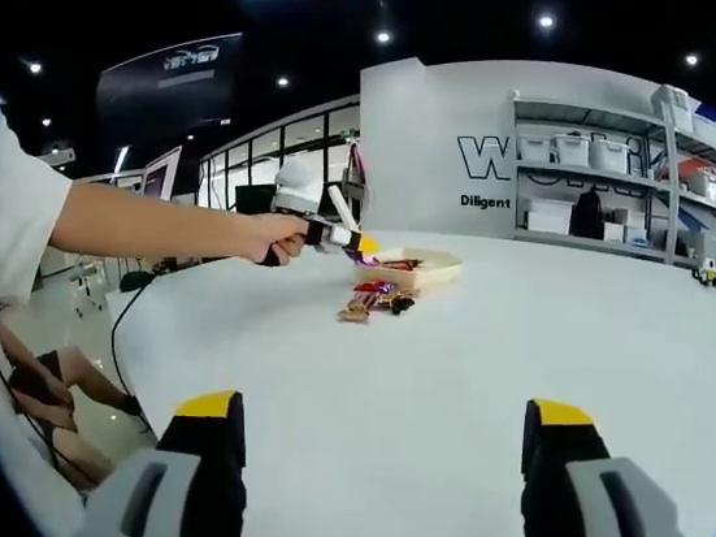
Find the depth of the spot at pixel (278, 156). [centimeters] 417.9 centimeters.
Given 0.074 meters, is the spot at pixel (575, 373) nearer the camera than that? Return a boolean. False
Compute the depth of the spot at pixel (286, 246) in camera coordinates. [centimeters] 37.9 centimeters.
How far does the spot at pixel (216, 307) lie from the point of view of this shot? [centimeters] 38.1 centimeters.
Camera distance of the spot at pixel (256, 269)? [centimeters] 61.4 centimeters.
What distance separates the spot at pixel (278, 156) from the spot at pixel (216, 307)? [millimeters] 4399 millimeters.
